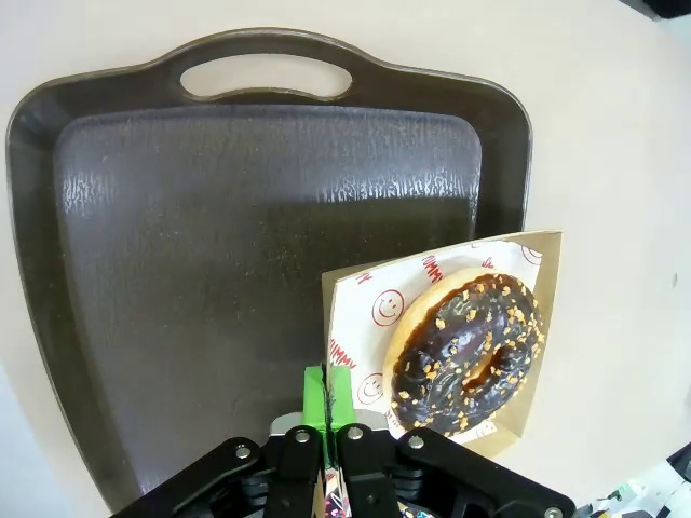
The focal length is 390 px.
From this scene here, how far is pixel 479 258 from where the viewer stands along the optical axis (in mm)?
163

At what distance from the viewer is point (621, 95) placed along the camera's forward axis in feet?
0.731

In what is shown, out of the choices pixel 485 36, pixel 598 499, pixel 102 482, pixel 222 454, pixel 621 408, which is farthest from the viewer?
pixel 598 499

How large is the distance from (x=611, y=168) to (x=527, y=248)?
5.77 inches

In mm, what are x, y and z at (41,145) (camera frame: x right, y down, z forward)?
(-168, -66, 162)

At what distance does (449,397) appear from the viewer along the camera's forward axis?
0.505 feet

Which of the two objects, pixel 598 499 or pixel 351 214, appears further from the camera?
pixel 598 499

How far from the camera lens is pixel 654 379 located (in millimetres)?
339

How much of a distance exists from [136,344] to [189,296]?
50 mm

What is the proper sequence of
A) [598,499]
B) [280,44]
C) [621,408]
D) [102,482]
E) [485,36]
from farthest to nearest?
[598,499] → [621,408] → [102,482] → [485,36] → [280,44]

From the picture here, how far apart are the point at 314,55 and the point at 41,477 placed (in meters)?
0.399

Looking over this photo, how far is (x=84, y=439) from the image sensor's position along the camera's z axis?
0.689 feet

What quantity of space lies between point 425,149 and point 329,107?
58 mm

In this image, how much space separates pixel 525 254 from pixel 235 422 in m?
0.207

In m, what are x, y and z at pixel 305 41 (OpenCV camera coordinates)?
(-0.017, -0.098, 0.152)

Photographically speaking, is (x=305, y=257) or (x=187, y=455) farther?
(x=187, y=455)

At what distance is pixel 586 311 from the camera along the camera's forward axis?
0.903ft

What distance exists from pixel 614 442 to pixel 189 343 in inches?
18.88

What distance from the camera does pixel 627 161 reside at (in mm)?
240

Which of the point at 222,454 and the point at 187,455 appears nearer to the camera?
the point at 222,454

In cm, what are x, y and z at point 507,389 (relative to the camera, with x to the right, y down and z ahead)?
(7.6, 5.8, 16.6)

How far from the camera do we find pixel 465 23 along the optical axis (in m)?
0.192

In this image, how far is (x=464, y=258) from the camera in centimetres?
16.0
